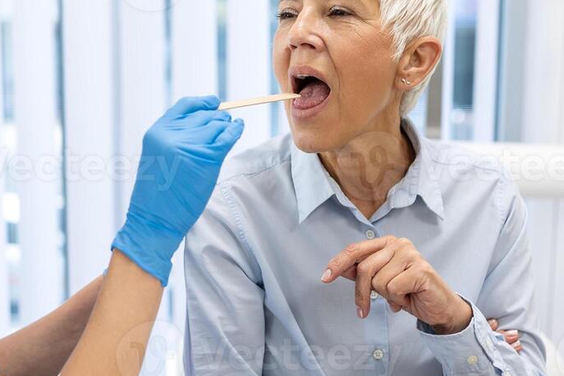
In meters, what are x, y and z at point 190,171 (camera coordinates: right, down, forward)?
(-0.11, -0.02, 1.10)

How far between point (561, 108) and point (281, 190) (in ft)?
3.82

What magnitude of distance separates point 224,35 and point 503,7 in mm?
801

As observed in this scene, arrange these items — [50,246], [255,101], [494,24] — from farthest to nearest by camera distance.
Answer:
[494,24] → [50,246] → [255,101]

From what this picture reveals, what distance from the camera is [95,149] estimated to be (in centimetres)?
205

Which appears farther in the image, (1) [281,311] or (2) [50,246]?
(2) [50,246]

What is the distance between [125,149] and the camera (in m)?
2.09

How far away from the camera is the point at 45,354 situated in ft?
4.22

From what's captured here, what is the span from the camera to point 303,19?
4.42ft

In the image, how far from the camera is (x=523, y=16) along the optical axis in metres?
2.45

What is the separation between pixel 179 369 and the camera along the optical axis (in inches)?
80.6

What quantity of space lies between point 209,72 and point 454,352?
1.14 metres

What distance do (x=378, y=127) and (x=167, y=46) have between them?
33.4 inches

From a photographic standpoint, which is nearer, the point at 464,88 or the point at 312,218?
the point at 312,218

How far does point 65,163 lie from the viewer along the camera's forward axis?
2.05 m

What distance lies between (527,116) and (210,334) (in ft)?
4.80

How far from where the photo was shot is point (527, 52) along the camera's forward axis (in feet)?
8.01

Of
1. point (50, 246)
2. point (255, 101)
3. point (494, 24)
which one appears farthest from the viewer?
point (494, 24)

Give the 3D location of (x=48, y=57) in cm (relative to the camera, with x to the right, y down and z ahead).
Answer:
(-53, -30, 200)

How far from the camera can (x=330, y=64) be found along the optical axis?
1.34 m

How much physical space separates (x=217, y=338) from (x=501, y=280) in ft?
1.50

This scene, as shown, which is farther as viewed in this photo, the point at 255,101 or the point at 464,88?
the point at 464,88

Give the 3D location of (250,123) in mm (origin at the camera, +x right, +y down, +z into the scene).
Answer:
(-78, -157, 2197)
